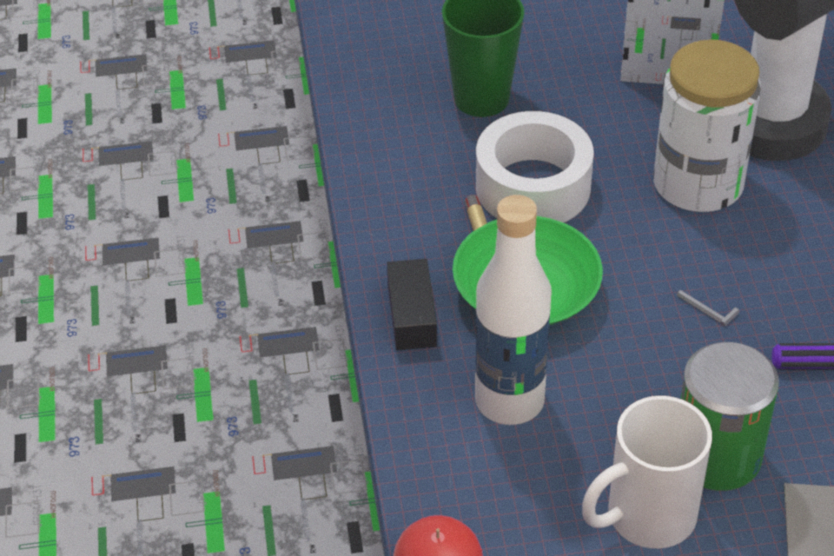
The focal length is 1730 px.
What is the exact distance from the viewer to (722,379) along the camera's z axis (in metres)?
1.36

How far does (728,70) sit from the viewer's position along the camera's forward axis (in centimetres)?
155.5

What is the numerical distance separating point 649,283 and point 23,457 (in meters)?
1.03

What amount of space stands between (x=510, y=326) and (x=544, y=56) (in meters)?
0.50

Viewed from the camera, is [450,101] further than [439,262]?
Yes

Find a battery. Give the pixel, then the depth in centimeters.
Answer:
(474,212), 162.7 centimeters

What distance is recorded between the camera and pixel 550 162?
5.546 feet

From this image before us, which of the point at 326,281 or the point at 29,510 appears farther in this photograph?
the point at 326,281

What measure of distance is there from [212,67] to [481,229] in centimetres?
130.3

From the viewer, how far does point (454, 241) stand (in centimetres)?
162.1

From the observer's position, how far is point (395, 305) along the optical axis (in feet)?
5.00

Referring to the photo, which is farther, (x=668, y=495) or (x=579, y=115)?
(x=579, y=115)

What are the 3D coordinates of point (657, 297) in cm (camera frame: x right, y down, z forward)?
(21.8, 1.8, 157.0)

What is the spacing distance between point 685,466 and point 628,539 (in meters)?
0.11

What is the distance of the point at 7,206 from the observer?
101.97 inches

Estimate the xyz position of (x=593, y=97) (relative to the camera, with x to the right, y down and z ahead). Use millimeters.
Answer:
(179, -183, 1754)

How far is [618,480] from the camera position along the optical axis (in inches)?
53.54

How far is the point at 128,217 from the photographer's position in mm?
2570
